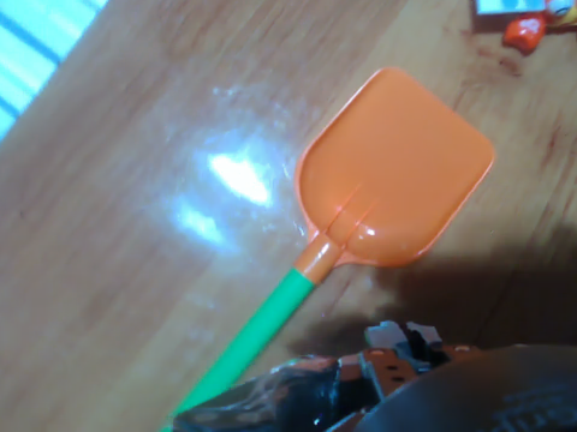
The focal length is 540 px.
I want to know how far the spot at pixel (304, 352) is from the camera.
Answer:
around 372 mm
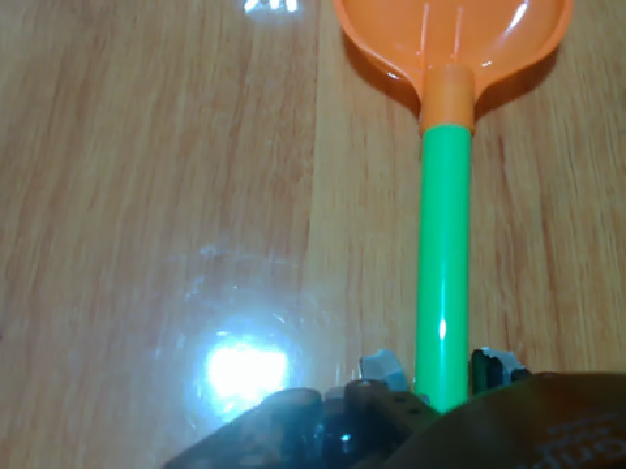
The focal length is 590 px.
I want to know how far the spot at pixel (523, 176) is from the camera.
Answer:
around 256 mm
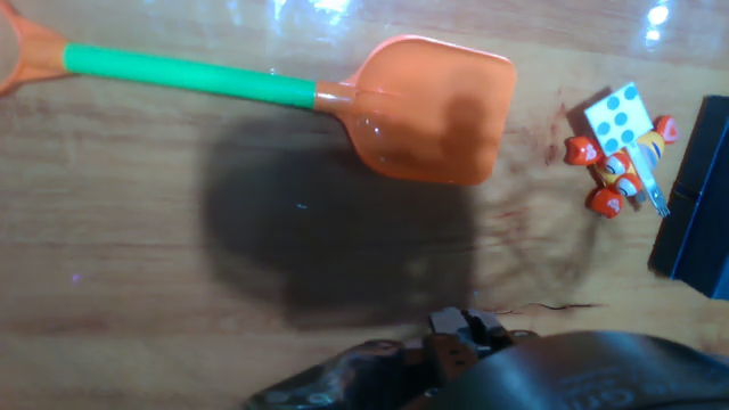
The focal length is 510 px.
I want to know how far the spot at pixel (349, 249) is from the camera.
Answer:
around 430 mm
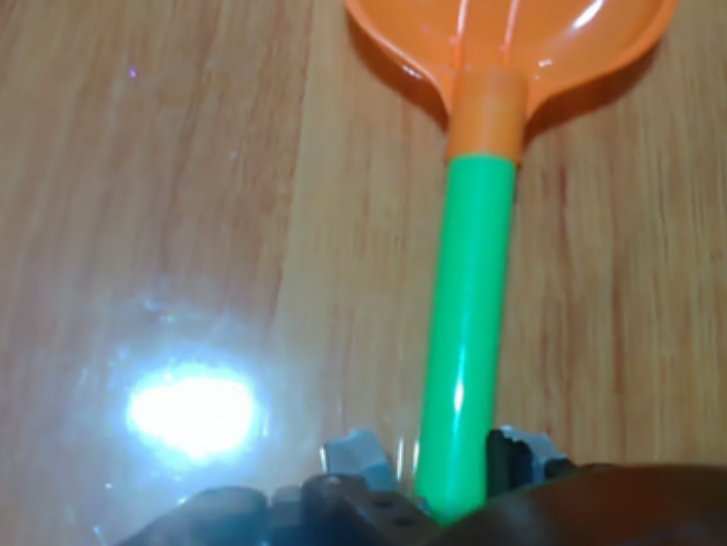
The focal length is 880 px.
I want to know how far the spot at pixel (141, 12) is from the camera.
Answer:
around 288 mm
